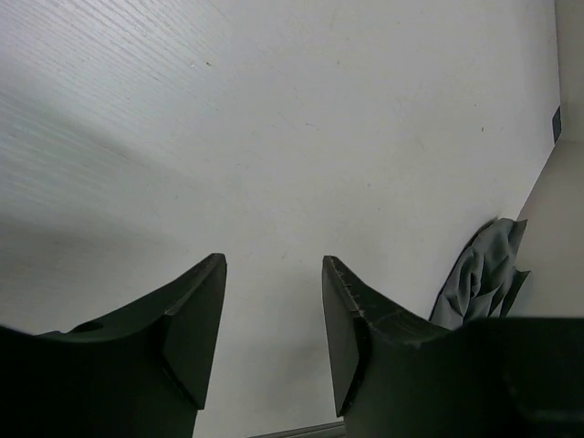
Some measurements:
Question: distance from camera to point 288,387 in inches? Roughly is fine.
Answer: Depth: 16 inches.

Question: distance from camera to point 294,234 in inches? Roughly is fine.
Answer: Depth: 13 inches.

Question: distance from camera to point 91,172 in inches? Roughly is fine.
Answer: Depth: 8 inches.

